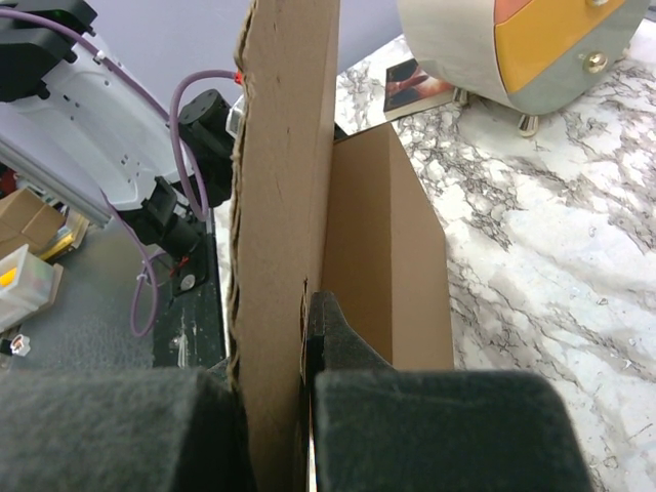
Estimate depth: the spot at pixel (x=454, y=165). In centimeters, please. 54.4 cm from the camera.
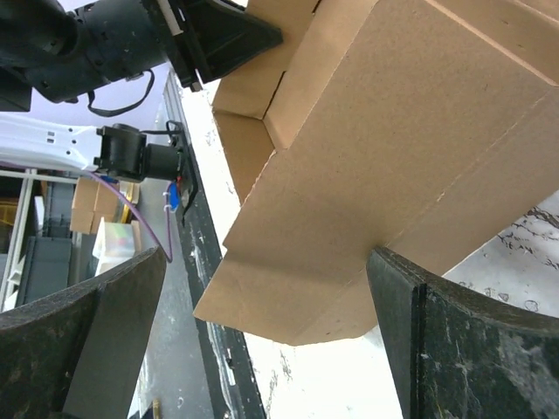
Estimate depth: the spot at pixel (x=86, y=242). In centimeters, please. 226.3 cm from the camera.
